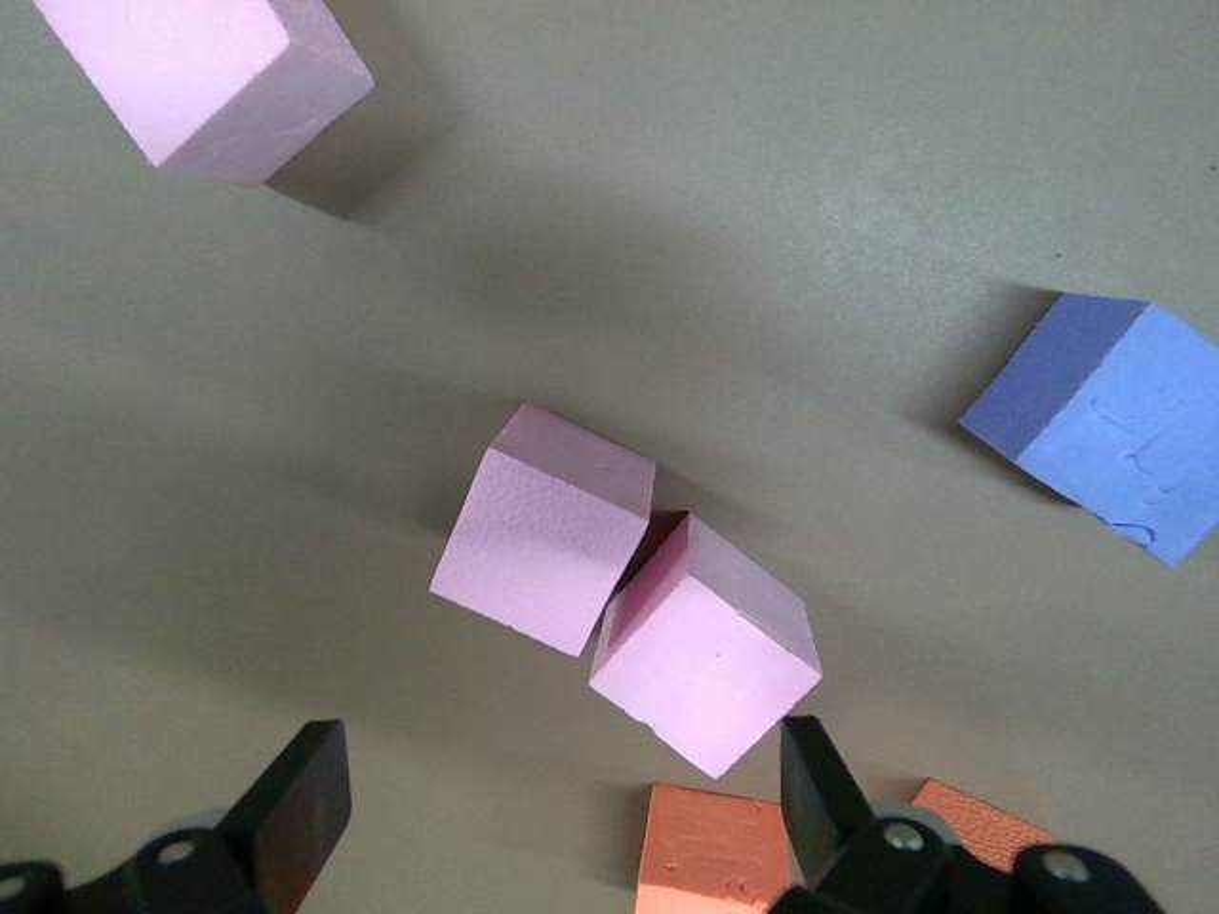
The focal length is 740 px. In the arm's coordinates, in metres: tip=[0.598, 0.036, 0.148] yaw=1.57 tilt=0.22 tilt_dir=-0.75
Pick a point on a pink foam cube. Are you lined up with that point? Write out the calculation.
Pink foam cube: at (553, 522)
Going straight down, the gripper lands at: (617, 564)
Gap right in the image ≈ -0.021 m
Gap up in the image ≈ 0.014 m
Image right, in the arm's axes = (cos(yaw), sin(yaw)) = (cos(1.57), sin(1.57)) = (0.001, 1.000)
Image up, in the arm's axes = (-sin(yaw), cos(yaw)) = (-1.000, 0.001)
Move = gap right * image right + gap up * image up = -0.021 * (0.001, 1.000) + 0.014 * (-1.000, 0.001) = (-0.014, -0.021) m
Goal = tip + move = (0.598, 0.036) + (-0.014, -0.021) = (0.584, 0.015) m
Length of the move = sqrt((-0.014)^2 + (-0.021)^2) = 0.025 m
Lined up (within 0.02 m)? 0.025 >= 0.02, so no
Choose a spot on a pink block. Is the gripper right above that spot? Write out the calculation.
Pink block: at (705, 648)
Going straight down, the gripper lands at: (617, 564)
Gap right in the image ≈ 0.031 m
Gap up in the image ≈ -0.033 m
Image right, in the arm's axes = (cos(yaw), sin(yaw)) = (cos(1.57), sin(1.57)) = (0.001, 1.000)
Image up, in the arm's axes = (-sin(yaw), cos(yaw)) = (-1.000, 0.001)
Move = gap right * image right + gap up * image up = 0.031 * (0.001, 1.000) + (-0.033) * (-1.000, 0.001) = (0.033, 0.031) m
Goal = tip + move = (0.598, 0.036) + (0.033, 0.031) = (0.631, 0.067) m
Length of the move = sqrt(0.033^2 + 0.031^2) = 0.045 m
Lined up (within 0.02 m)? 0.045 >= 0.02, so no
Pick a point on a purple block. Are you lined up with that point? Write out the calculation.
Purple block: at (1101, 404)
Going straight down, the gripper lands at: (617, 564)
Gap right in the image ≈ 0.147 m
Gap up in the image ≈ 0.056 m
Image right, in the arm's axes = (cos(yaw), sin(yaw)) = (cos(1.57), sin(1.57)) = (0.001, 1.000)
Image up, in the arm's axes = (-sin(yaw), cos(yaw)) = (-1.000, 0.001)
Move = gap right * image right + gap up * image up = 0.147 * (0.001, 1.000) + 0.056 * (-1.000, 0.001) = (-0.056, 0.147) m
Goal = tip + move = (0.598, 0.036) + (-0.056, 0.147) = (0.542, 0.183) m
Length of the move = sqrt((-0.056)^2 + 0.147^2) = 0.157 m
Lined up (within 0.02 m)? 0.157 >= 0.02, so no
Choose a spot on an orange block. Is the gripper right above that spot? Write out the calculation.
Orange block: at (713, 846)
Going straight down, the gripper lands at: (617, 564)
Gap right in the image ≈ 0.036 m
Gap up in the image ≈ -0.144 m
Image right, in the arm's axes = (cos(yaw), sin(yaw)) = (cos(1.57), sin(1.57)) = (0.001, 1.000)
Image up, in the arm's axes = (-sin(yaw), cos(yaw)) = (-1.000, 0.001)
Move = gap right * image right + gap up * image up = 0.036 * (0.001, 1.000) + (-0.144) * (-1.000, 0.001) = (0.144, 0.036) m
Goal = tip + move = (0.598, 0.036) + (0.144, 0.036) = (0.742, 0.072) m
Length of the move = sqrt(0.144^2 + 0.036^2) = 0.148 m
Lined up (within 0.02 m)? 0.148 >= 0.02, so no
